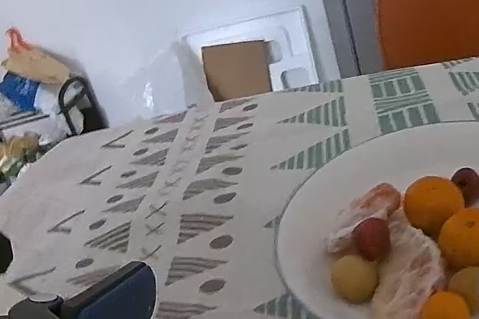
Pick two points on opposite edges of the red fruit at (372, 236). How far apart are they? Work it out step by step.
Real size ≈ 2.6 cm
Opposite edges: (366, 218), (380, 260)
Size in pixels = √((380 − 366)² + (260 − 218)²) = 44 px
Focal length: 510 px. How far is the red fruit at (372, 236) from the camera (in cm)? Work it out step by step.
Depth = focal length × real size ÷ size in pixels = 510 × 2.6 ÷ 44 = 30.1 cm
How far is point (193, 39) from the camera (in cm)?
181.1
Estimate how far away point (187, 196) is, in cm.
43.1
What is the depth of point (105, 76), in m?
1.911
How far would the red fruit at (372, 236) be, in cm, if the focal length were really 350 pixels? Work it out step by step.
Depth = focal length × real size ÷ size in pixels = 350 × 2.6 ÷ 44 = 20.7 cm
